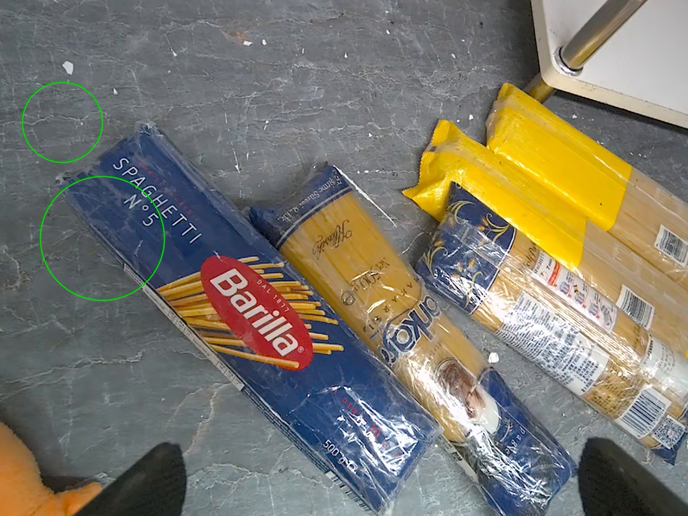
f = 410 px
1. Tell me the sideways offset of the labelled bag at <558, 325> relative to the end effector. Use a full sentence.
For the fingers to line up with the labelled bag at <558, 325>, the hand should shift 13.9cm to the right.
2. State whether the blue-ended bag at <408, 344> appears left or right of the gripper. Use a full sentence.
To line up with the blue-ended bag at <408, 344>, the gripper must shift right.
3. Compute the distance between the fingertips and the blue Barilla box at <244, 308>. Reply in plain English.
Straight-line range from the fingertips to the blue Barilla box at <244, 308>: 16.6cm.
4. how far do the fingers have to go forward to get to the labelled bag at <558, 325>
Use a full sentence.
Along the gripper's pointing direction, the labelled bag at <558, 325> lies ahead of the fingertips by 19.4cm.
